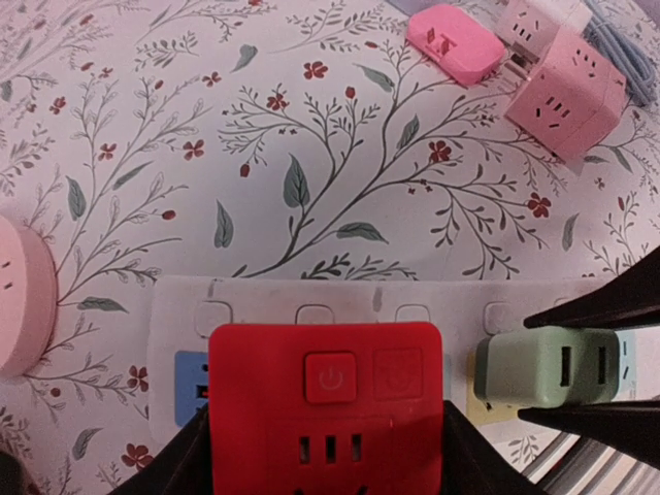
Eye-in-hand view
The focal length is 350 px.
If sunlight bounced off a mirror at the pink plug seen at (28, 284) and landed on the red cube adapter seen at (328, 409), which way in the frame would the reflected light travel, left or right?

right

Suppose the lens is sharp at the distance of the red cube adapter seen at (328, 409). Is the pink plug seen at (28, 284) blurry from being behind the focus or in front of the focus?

behind the focus

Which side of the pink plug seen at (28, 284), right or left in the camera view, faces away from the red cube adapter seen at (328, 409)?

left

